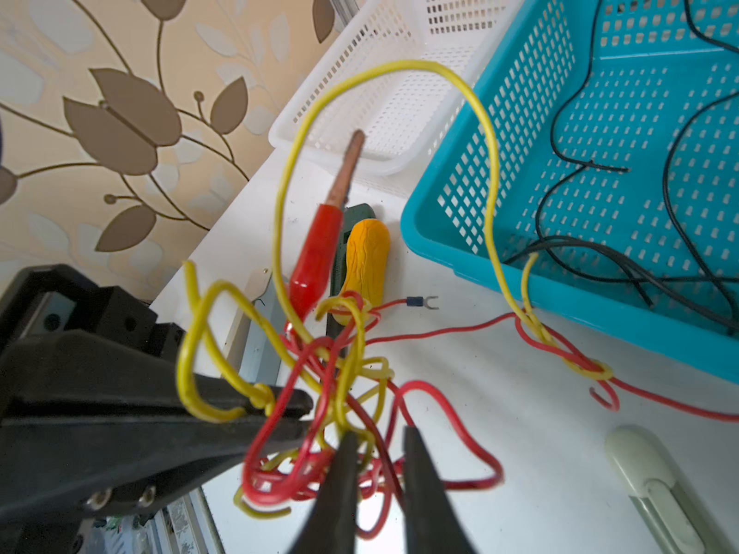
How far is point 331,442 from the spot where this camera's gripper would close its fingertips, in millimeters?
181

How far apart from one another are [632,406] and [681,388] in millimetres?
31

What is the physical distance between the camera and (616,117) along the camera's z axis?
29.7cm

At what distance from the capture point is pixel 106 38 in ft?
1.565

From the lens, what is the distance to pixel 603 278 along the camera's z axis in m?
0.242

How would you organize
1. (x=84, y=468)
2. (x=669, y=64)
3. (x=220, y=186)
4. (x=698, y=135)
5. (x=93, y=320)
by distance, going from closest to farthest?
(x=84, y=468) < (x=93, y=320) < (x=698, y=135) < (x=669, y=64) < (x=220, y=186)

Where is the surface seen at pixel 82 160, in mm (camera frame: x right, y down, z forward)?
(-464, -177, 516)

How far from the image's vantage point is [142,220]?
60.3 centimetres

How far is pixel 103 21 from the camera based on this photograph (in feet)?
1.536

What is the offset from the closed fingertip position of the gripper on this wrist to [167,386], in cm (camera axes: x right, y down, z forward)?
(-6.5, -1.6, 0.4)

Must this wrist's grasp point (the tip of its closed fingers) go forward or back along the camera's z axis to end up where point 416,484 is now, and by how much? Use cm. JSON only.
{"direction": "back", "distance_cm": 2.6}

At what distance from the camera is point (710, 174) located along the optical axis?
238 millimetres

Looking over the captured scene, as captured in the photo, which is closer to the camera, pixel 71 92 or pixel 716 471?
pixel 716 471

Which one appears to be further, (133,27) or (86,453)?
(133,27)

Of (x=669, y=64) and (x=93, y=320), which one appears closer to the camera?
(x=93, y=320)

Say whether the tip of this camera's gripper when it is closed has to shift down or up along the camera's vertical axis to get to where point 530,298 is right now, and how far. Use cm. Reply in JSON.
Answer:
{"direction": "up", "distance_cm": 3.7}

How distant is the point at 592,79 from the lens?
12.99 inches

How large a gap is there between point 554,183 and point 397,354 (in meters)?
0.224

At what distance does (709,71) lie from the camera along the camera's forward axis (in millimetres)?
271

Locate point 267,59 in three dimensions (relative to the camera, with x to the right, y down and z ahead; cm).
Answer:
(-20.6, -41.4, 62.8)

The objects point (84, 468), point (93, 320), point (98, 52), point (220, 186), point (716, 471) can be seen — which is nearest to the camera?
point (84, 468)

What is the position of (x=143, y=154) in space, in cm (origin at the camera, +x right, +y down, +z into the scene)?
(-40.1, -20.4, 56.2)

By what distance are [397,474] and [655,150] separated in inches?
13.66

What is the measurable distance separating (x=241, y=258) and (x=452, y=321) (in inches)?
14.65

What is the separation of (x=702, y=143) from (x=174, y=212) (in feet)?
2.530

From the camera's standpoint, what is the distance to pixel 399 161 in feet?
0.887

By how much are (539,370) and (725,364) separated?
128 mm
